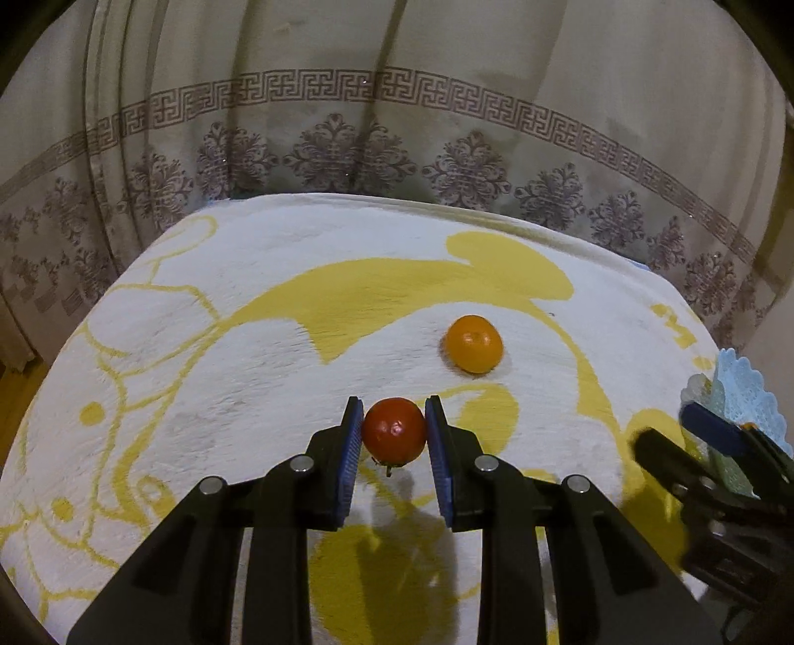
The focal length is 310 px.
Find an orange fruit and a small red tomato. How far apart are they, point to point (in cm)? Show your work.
Orange fruit: at (472, 341), depth ≈ 19.4 cm
Small red tomato: at (392, 433), depth ≈ 11.2 cm
Difference in the image plane ≈ 6.0 cm
Depth difference = 19.4 - 11.2 = 8.2 cm
Distance = sqrt(difference in the image plane^2 + depth difference^2) = sqrt(6.0^2 + 8.2^2) = 10.2 cm
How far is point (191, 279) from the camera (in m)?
0.223
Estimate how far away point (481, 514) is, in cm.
6.5
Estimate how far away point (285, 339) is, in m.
0.194
